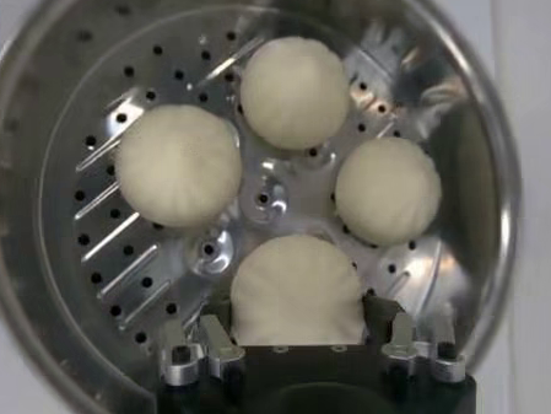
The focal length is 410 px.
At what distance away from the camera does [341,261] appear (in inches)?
9.53

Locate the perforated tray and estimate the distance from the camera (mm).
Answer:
(120, 258), 254 mm

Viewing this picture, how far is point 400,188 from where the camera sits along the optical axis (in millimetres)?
237

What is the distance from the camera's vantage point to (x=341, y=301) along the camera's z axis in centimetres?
23.0

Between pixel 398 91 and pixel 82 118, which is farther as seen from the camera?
pixel 398 91

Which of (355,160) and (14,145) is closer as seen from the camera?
(14,145)

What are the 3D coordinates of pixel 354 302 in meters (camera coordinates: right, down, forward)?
(0.045, 0.055, 0.231)

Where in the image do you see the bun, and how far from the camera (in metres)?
(293, 289), 0.233 metres

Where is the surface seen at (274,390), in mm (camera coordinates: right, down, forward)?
(0, 61, 134)

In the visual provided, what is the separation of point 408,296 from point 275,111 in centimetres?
15.4

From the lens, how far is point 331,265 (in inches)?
9.39

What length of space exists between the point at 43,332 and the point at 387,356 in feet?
0.510

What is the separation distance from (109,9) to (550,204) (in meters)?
0.528

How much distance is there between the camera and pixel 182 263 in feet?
0.858

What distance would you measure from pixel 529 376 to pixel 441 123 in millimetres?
358

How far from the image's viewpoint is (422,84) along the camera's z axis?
27.9 cm

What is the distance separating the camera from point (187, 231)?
0.264 metres

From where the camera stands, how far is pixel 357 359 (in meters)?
0.152

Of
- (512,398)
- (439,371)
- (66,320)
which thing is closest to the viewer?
(439,371)
